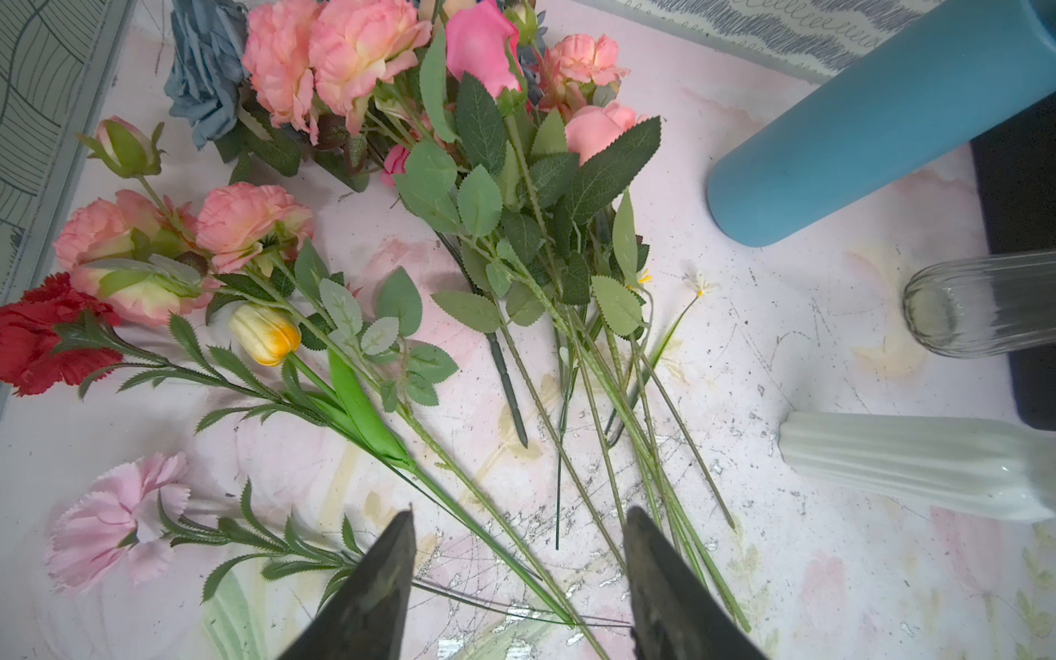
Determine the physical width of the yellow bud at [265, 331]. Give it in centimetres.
Something like 4 centimetres.
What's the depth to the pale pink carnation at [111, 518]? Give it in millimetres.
Close to 205 millimetres.
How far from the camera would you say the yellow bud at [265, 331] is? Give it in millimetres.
Depth: 247 millimetres.
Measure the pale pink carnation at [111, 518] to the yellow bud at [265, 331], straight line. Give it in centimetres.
About 12 centimetres.
